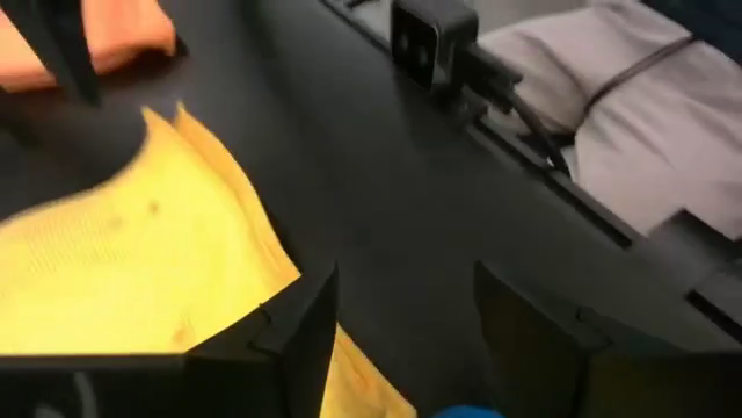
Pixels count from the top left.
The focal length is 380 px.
The side-to-side move that centers the gripper on the orange cloth at (130,28) is 8.0 in to the left.
The side-to-side move that centers the gripper on the yellow cloth at (143,261) is 5.0 in to the left.
Along the gripper's pointing direction, the orange cloth at (130,28) lies ahead of the fingertips by 8.9 in.
To be level with the yellow cloth at (143,261), the gripper must still advance 2.9 in.
